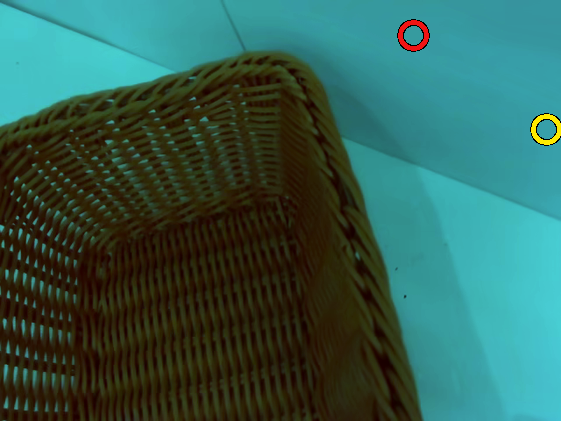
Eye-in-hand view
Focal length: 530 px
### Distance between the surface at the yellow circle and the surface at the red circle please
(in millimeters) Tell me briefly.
Around 70 millimetres.

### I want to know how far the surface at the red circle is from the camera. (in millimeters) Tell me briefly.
Close to 226 millimetres.

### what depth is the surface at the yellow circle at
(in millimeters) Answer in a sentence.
That's 230 millimetres.

